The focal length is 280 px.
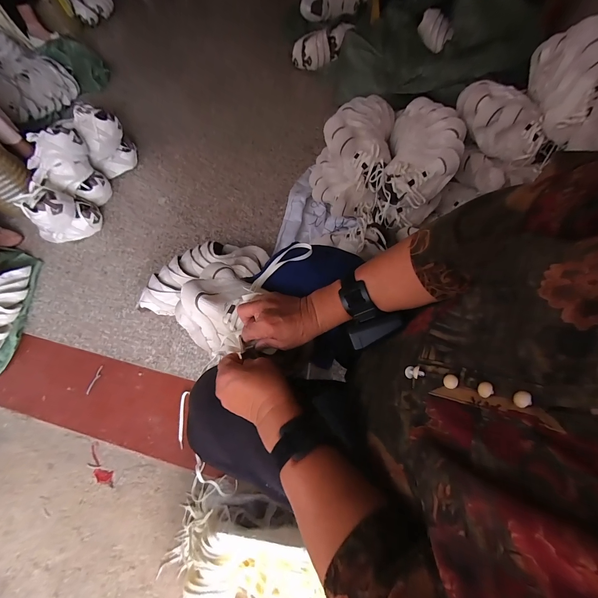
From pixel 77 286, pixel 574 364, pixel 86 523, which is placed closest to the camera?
pixel 574 364

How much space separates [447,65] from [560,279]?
1197mm

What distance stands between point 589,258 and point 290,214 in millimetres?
921

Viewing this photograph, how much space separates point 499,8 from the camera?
38.01 inches

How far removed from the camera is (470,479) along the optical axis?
0.160 meters

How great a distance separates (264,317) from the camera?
0.363 metres

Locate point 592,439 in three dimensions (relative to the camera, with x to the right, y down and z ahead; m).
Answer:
(0.152, 0.073, 0.144)

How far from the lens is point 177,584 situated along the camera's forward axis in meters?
0.686

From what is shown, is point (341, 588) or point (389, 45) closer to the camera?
point (341, 588)

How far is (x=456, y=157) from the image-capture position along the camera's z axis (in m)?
0.739

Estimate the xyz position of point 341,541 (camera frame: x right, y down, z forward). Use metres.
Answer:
(0.035, 0.199, 0.228)

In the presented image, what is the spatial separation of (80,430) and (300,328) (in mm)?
814

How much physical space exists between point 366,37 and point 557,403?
1379mm

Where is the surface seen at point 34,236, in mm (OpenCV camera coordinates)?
(-999, -237, 1052)

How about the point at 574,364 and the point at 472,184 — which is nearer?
the point at 574,364

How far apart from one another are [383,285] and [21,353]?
3.692 feet

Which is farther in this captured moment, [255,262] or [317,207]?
[317,207]

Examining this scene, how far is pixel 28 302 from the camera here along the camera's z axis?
3.039 ft

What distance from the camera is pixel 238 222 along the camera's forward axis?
41.75 inches

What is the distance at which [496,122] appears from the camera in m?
0.706

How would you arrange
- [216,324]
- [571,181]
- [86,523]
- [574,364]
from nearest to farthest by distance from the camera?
[574,364] → [571,181] → [216,324] → [86,523]

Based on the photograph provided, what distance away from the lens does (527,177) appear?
0.775 meters

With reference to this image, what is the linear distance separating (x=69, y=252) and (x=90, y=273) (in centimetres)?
13.8
